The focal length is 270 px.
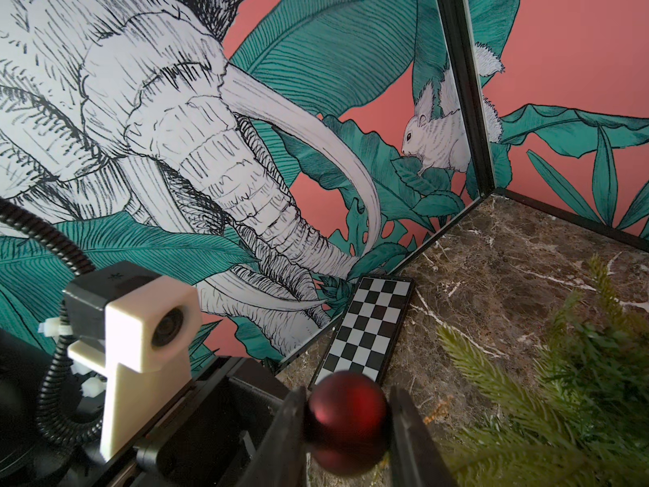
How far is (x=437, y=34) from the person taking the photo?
1.702ft

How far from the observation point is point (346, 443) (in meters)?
0.076

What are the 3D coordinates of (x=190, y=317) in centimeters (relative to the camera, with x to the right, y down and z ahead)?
(-6.5, 3.4, 13.8)

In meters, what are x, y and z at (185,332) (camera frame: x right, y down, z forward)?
(-0.068, 0.041, 0.139)

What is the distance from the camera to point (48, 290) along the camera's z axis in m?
0.486

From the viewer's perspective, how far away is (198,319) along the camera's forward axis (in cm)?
14.2

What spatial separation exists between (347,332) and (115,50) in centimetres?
57.2

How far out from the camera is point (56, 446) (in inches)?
6.25

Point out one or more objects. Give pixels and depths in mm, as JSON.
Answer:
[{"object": "dark-red ball", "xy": [347, 421], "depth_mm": 78}]

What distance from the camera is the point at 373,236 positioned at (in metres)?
0.669

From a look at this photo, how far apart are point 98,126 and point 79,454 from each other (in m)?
0.406

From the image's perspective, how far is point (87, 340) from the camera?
0.125 m

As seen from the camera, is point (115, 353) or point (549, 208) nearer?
point (115, 353)

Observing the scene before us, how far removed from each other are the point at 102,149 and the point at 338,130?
0.376 m

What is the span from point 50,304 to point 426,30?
0.809 meters

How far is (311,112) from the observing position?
50.0 cm

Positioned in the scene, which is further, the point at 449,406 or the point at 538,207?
the point at 538,207

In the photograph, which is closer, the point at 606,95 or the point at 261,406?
the point at 261,406
